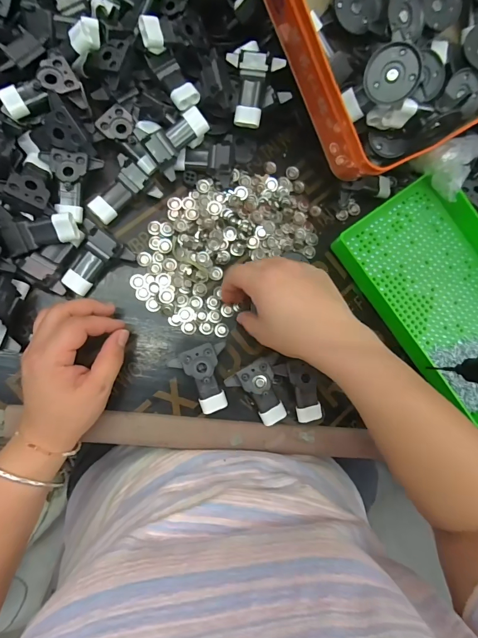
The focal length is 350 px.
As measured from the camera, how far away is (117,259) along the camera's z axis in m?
0.34

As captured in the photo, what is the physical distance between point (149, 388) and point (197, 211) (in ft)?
0.62

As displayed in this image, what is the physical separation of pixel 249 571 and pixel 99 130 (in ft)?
1.29

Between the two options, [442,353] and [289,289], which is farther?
[442,353]

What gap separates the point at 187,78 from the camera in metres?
0.36

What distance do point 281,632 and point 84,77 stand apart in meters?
0.47

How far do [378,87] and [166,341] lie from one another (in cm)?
29.1

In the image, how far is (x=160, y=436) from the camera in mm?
340

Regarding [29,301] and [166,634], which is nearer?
[166,634]

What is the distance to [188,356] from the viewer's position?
13.12 inches

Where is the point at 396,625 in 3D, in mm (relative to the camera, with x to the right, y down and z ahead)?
(89, 174, 201)

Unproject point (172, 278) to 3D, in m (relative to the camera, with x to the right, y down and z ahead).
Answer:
(-0.067, -0.042, 0.359)

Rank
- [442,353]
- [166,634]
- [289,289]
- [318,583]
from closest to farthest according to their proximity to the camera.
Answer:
1. [166,634]
2. [318,583]
3. [289,289]
4. [442,353]

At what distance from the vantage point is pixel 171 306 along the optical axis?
1.170 feet

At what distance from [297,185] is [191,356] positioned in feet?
0.73

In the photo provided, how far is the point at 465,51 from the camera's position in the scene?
0.33m

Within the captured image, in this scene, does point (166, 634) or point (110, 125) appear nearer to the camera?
point (166, 634)

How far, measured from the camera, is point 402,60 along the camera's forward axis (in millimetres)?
278

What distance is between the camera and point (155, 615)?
201 mm

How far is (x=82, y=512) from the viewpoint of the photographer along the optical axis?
0.40 m

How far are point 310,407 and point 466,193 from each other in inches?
11.19

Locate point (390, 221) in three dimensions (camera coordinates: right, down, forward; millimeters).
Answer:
(169, -108, 394)

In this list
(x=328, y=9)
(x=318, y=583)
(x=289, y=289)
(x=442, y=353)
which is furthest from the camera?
(x=442, y=353)
